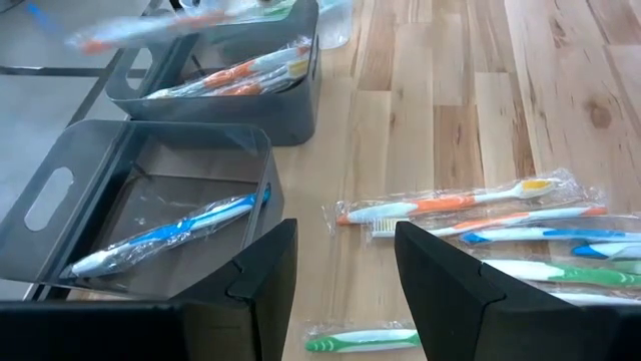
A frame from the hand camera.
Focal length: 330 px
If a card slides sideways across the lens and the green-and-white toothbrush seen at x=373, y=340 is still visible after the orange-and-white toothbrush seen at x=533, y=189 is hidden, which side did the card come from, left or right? right
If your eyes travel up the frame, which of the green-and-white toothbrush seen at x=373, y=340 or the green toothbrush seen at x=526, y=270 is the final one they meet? the green toothbrush
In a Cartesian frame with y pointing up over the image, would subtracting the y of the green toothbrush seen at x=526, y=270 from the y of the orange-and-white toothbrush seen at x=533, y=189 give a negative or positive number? positive
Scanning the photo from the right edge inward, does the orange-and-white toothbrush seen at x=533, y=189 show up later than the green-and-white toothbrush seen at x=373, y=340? no
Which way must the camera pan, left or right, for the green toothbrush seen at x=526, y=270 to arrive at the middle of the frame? right
